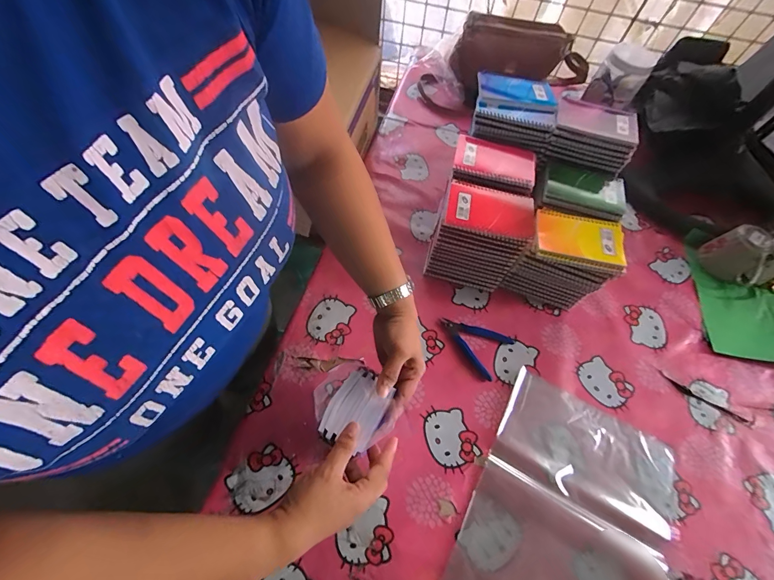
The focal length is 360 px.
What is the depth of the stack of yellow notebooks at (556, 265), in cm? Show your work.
Edge pixels: (591, 217), (549, 305)
Actual size ≈ 16.6 cm
Apparent size = √((591 − 549)² + (305 − 217)²) = 98 px
Depth = focal length × actual size / apparent size = 360 × 16.6 / 98 = 61.0 cm
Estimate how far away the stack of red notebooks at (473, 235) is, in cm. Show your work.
Edge pixels: (496, 190), (469, 287)
Actual size ≈ 17.3 cm
Apparent size = √((496 − 469)² + (287 − 190)²) = 101 px
Depth = focal length × actual size / apparent size = 360 × 17.3 / 101 = 61.7 cm
